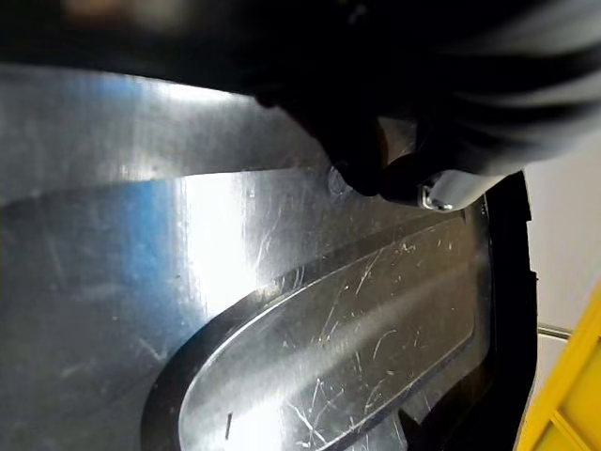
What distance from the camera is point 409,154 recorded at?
9.0cm

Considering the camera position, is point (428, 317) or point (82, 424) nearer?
point (82, 424)

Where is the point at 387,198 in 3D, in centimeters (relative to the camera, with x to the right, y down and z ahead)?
(2.9, -1.3, 10.4)

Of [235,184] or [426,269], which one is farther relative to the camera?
[426,269]

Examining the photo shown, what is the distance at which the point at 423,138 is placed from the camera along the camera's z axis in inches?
3.21

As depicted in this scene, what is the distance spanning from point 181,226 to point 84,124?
0.087 ft

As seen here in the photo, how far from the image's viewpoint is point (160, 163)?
63mm

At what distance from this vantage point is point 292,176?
0.273ft

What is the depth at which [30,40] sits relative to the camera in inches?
1.88

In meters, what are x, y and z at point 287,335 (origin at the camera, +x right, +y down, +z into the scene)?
(-0.006, 0.032, 0.088)

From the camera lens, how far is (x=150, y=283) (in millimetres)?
64

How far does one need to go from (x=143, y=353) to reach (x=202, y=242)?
2.8cm

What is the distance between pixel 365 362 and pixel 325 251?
0.05m

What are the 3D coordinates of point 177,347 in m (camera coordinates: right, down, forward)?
(-0.032, 0.028, 0.069)

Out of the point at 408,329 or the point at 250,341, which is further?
the point at 408,329

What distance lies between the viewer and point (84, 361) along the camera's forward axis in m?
0.06

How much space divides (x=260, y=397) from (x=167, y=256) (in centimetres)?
5.0

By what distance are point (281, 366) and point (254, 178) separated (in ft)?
0.19

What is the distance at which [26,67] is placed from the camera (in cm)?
4.9

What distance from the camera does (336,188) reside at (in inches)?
3.76

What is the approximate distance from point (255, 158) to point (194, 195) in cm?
1.9
